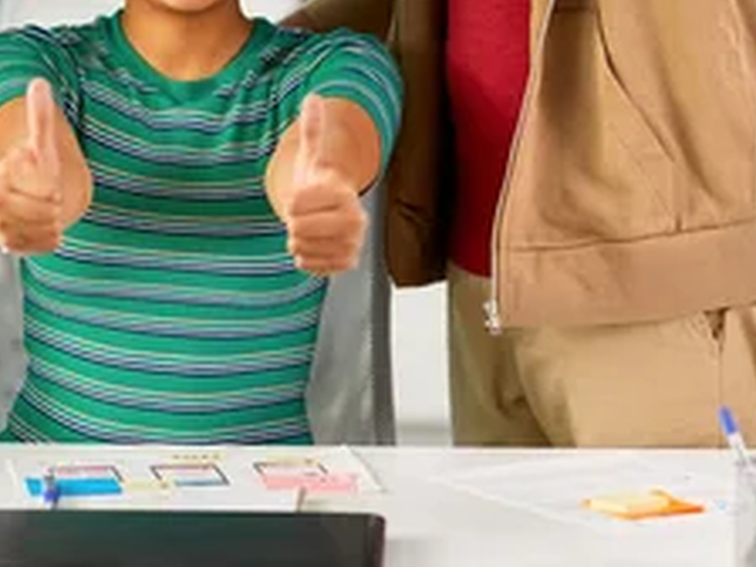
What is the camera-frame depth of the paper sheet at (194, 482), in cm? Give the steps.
Edges: (14, 478), (375, 478)
Physical size across the view ~ 26.6 cm
Apparent size = 375 - 14 = 361 px
Focal length ~ 4910 px
Depth = focal length * physical size / apparent size = 4910 * 26.6 / 361 = 361.8 cm
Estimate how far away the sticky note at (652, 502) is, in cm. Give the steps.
Edges: (588, 511), (696, 500)
Physical size across the view ~ 7.9 cm
Apparent size = sqrt((696 - 588)**2 + (511 - 500)**2) = 109 px
Depth = focal length * physical size / apparent size = 4910 * 7.9 / 109 = 355.9 cm
